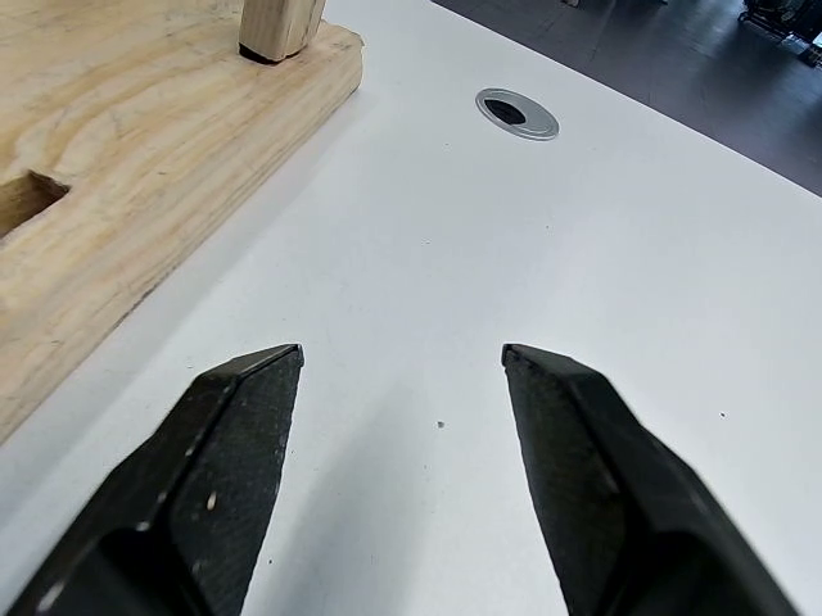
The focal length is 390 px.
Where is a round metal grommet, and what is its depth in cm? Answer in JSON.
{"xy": [518, 114], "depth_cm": 26.4}
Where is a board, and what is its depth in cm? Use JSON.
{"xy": [141, 128], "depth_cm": 12.6}
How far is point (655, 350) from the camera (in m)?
0.168
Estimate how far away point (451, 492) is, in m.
0.115
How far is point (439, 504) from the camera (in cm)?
11.2
